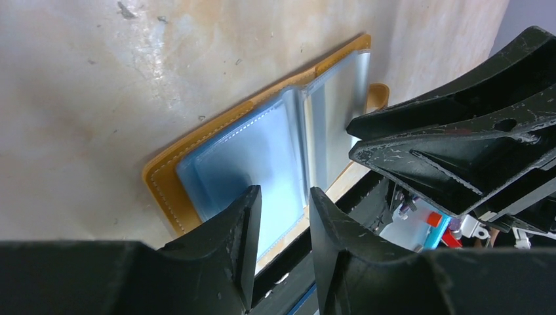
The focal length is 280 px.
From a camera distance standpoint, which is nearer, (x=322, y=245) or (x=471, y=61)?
(x=322, y=245)

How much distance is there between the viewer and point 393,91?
254 mm

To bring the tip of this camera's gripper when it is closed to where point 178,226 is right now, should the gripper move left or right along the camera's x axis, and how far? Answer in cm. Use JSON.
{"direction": "left", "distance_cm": 4.8}

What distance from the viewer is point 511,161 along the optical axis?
15.3 centimetres

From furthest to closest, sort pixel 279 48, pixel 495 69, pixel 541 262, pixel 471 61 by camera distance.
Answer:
1. pixel 471 61
2. pixel 495 69
3. pixel 279 48
4. pixel 541 262

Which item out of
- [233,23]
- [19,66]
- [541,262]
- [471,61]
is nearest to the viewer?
[541,262]

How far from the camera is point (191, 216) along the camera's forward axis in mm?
133

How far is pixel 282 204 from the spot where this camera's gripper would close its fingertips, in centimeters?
3.4

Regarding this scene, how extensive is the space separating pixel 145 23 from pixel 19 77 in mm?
37

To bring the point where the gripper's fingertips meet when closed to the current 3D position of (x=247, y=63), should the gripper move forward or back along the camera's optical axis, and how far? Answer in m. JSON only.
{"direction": "back", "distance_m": 0.024}

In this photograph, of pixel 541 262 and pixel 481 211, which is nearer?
pixel 541 262

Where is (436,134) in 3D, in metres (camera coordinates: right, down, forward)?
(0.086, -0.013, 0.157)

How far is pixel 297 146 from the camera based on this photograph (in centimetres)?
16.8

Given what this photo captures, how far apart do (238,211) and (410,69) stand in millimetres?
231

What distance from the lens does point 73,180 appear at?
0.303 feet

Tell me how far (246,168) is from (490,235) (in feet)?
4.780

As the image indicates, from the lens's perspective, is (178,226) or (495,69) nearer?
(178,226)

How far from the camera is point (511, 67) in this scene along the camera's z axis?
0.161 metres

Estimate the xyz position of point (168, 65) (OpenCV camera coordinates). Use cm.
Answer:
(-4.1, -3.3, 10.0)

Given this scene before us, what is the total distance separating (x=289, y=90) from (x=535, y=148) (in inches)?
5.10

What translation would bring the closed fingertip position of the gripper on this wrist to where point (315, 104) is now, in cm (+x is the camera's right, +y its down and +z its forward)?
(1.9, -5.0, 1.6)

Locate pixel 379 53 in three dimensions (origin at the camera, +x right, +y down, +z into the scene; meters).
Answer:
(0.072, -0.077, 0.208)

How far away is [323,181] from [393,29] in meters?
0.124

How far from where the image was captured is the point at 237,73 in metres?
0.123

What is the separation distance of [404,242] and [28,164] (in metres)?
0.648

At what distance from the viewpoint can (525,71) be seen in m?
0.162

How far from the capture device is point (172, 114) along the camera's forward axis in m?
0.109
